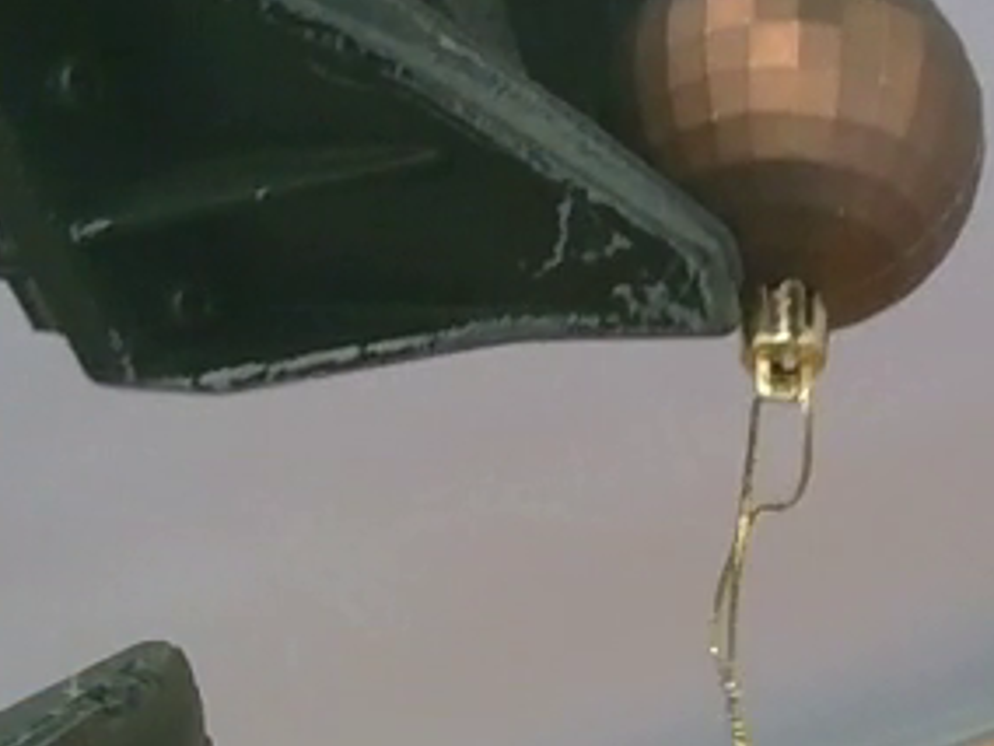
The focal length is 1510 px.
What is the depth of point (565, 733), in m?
0.915
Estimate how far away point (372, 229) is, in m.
0.180
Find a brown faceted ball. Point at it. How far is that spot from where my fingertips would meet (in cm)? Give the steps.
Where the fingertips would meet: pixel (628, 688), depth ≈ 14.9 cm
Brown faceted ball: pixel (799, 61), depth ≈ 16.4 cm
Forward = object depth − fingertip depth = 16.4 − 14.9 = 1.5 cm
Right of the fingertips ≈ 1.8 cm
Down from the fingertips ≈ -6.7 cm
Distance = √(forward² + right² + down²) = √(1.5² + 1.8² + (-6.7)²) = 7.1 cm
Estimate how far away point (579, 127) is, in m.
0.165
